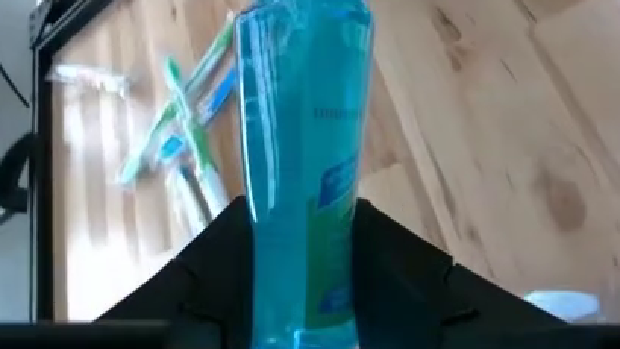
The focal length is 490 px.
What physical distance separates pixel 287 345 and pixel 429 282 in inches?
1.16

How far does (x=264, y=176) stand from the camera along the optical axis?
86 mm

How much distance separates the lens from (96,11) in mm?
575

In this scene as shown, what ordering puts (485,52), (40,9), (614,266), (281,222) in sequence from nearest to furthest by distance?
(281,222)
(614,266)
(485,52)
(40,9)

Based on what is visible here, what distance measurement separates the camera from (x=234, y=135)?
16.09 inches

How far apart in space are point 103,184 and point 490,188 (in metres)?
0.376

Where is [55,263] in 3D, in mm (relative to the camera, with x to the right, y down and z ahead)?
(-276, 96, 511)

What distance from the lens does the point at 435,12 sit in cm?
33.1

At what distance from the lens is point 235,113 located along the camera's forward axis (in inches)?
16.26

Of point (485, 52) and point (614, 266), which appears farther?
point (485, 52)

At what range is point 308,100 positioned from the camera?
3.32 inches

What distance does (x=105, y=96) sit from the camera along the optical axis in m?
0.528

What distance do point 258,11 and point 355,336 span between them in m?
0.062

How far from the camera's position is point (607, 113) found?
267 millimetres

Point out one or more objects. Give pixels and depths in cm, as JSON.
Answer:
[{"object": "blue bottle", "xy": [300, 138], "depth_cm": 8.4}]

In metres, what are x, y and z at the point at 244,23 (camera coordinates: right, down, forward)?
(-0.012, -0.027, 0.087)

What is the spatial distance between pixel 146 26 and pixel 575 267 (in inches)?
17.74

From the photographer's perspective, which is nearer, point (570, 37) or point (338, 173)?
point (338, 173)
